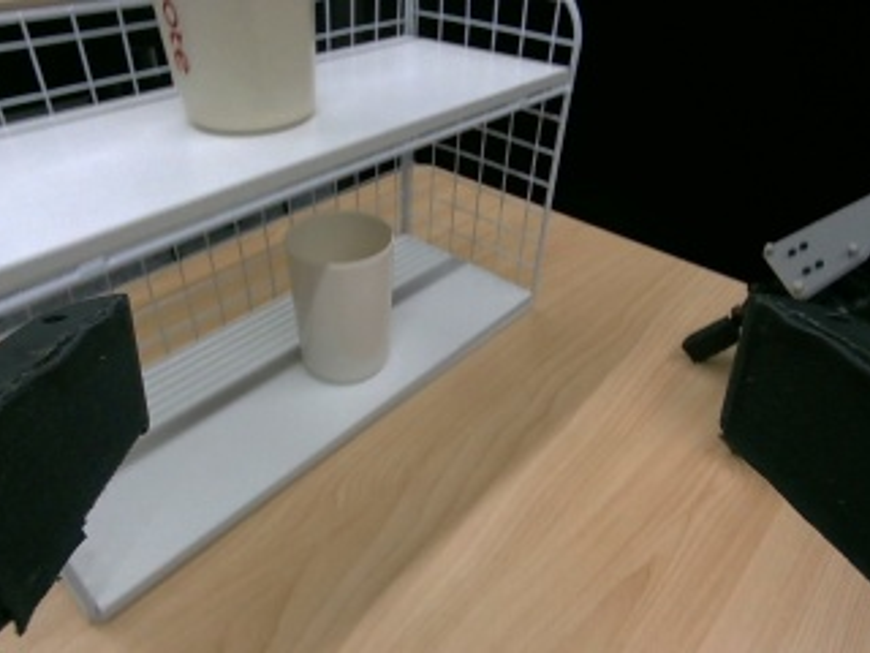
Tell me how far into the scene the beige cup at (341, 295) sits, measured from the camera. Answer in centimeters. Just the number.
36.8
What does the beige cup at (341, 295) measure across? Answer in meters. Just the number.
0.064
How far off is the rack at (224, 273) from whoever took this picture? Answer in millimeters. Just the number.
561
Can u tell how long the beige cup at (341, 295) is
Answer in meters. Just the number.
0.118
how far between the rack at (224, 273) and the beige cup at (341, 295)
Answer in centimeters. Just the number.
23.3
